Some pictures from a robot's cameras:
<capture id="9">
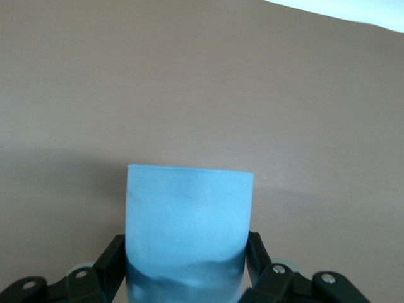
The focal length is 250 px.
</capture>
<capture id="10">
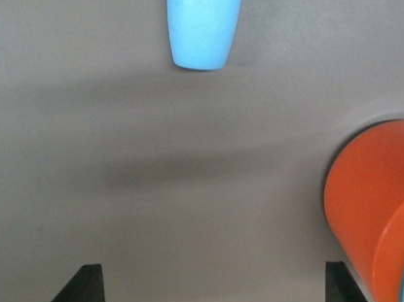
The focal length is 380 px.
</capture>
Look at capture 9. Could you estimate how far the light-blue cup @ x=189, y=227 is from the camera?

The light-blue cup @ x=189, y=227 sits 0.12 metres from the camera.

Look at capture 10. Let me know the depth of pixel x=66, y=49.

Pixel x=66, y=49 has a depth from the camera of 0.43 metres.

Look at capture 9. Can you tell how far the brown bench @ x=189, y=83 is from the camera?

From where the picture was taken, the brown bench @ x=189, y=83 is about 0.27 metres away.

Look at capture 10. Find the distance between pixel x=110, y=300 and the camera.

In camera coordinates, pixel x=110, y=300 has a depth of 0.52 metres.

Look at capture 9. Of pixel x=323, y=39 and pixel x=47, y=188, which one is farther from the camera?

Measured from the camera, the farther of pixel x=47, y=188 and pixel x=323, y=39 is pixel x=323, y=39.

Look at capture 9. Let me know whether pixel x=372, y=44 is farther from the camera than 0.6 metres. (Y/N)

N

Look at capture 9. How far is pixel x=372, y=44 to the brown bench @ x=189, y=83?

The distance from pixel x=372, y=44 to the brown bench @ x=189, y=83 is 0.22 metres.

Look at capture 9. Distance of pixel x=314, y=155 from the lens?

From the lens, pixel x=314, y=155 is about 0.27 metres away.

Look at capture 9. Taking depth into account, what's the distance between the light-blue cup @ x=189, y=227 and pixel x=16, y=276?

The vector from the light-blue cup @ x=189, y=227 to pixel x=16, y=276 has a length of 0.23 metres.

